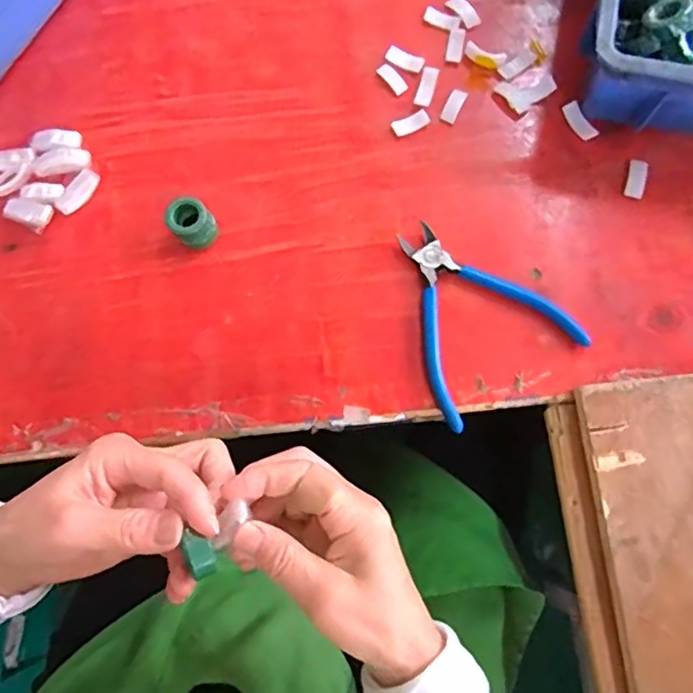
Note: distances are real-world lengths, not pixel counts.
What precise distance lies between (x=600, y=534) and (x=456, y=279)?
0.199 metres

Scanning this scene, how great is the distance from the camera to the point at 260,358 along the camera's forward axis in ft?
1.416

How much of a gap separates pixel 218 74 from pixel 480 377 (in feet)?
1.078

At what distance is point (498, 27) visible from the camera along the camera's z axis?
50.1 centimetres

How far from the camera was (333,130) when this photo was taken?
47.6 cm

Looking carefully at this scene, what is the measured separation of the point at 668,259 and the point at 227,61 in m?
0.387

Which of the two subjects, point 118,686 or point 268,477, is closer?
point 268,477

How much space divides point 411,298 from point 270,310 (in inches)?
4.13

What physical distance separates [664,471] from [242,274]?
32.6 centimetres

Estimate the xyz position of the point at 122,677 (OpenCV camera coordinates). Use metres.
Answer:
(-0.156, 0.230, 0.412)

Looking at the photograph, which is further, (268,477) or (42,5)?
(42,5)

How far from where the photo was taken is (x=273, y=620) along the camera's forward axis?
417 millimetres

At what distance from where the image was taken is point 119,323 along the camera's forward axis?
44.4 centimetres

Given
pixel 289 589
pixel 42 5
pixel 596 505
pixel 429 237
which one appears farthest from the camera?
pixel 42 5

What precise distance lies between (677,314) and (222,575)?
0.396 m

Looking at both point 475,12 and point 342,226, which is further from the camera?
point 475,12

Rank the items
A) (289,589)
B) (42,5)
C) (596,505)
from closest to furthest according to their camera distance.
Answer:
1. (289,589)
2. (596,505)
3. (42,5)

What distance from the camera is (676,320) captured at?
0.431 m

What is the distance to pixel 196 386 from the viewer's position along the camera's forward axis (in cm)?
42.9

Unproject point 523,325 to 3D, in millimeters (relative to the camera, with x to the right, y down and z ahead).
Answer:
(130, -15, 434)

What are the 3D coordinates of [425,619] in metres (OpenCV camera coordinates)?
(0.041, 0.141, 0.307)

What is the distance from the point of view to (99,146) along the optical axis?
482 mm

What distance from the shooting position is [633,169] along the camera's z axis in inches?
18.07
